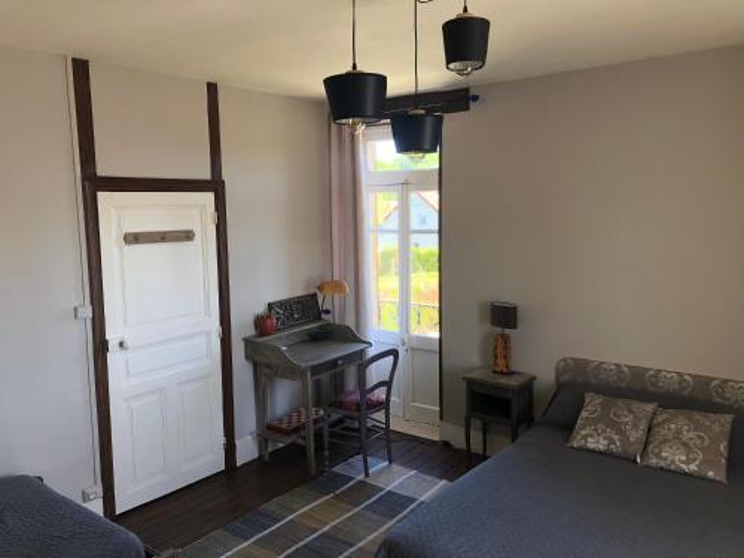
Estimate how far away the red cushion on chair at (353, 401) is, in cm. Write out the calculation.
Edge pixels: (331, 403), (385, 399)
True size ≈ 39.0 cm
Size in pixels = √((385 − 331)² + (403 − 399)²) = 54 px
Focal length ≈ 610 px
Depth = focal length × true size ÷ size in pixels = 610 × 39.0 ÷ 54 = 440.6 cm
